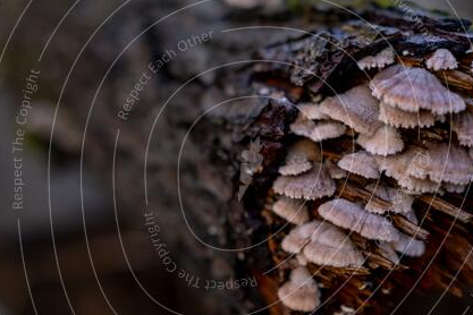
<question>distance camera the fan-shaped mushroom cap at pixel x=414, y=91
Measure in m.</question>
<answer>0.168</answer>
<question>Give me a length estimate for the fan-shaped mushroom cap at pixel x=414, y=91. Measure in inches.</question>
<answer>0.8</answer>
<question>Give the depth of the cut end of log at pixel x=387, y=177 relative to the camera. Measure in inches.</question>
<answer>7.0</answer>
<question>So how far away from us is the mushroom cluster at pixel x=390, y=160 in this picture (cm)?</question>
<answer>17.6</answer>
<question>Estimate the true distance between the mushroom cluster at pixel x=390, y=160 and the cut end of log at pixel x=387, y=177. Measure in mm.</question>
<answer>5</answer>
